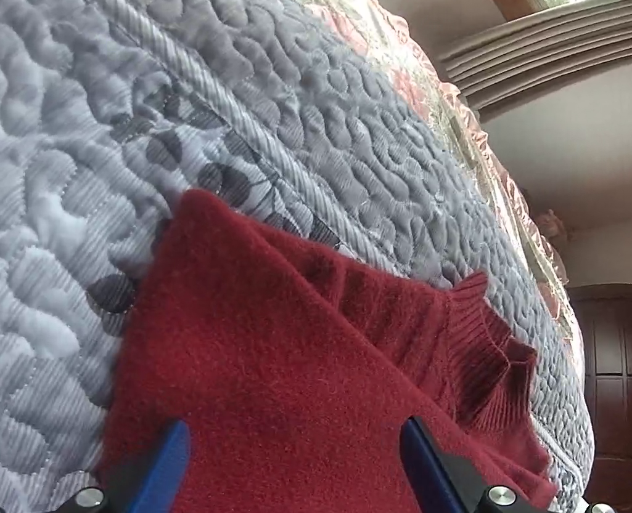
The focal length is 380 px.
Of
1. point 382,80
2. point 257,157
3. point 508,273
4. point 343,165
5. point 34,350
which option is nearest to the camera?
point 34,350

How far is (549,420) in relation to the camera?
0.35 metres

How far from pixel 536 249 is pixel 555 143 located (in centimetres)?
72.3

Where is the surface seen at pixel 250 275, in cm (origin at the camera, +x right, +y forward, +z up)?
(-2.5, 14.3, -0.7)

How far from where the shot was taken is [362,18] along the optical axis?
0.80m

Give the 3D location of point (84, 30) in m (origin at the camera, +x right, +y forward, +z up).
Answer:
(-0.098, 0.124, 0.107)

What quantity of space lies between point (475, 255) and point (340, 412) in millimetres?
192

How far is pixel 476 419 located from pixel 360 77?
26.4 cm

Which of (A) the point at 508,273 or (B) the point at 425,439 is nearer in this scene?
(B) the point at 425,439

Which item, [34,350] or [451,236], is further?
[451,236]

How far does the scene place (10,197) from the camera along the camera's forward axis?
0.10m

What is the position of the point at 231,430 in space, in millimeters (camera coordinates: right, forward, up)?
(-30, 124, -62)

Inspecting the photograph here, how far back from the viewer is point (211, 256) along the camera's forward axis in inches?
5.42

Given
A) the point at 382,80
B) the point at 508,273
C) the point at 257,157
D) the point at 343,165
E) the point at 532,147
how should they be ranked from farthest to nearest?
the point at 532,147 → the point at 508,273 → the point at 382,80 → the point at 343,165 → the point at 257,157

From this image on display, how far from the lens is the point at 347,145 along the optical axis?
0.731ft

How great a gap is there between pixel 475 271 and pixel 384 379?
0.439 feet

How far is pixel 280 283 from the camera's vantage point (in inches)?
5.88

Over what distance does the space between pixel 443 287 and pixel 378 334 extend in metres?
0.09

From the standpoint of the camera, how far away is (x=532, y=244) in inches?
45.62

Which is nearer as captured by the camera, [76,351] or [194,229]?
[76,351]

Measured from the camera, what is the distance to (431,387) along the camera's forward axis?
0.22 metres

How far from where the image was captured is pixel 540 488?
0.960 feet

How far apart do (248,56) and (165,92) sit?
55 millimetres
